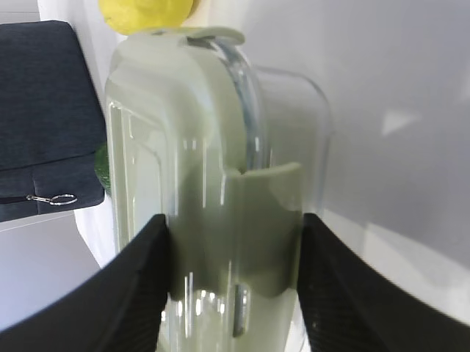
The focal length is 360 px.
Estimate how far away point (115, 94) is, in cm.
13.8
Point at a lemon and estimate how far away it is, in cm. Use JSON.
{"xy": [128, 16], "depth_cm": 19.3}
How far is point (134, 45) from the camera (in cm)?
13.1
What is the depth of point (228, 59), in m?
0.095
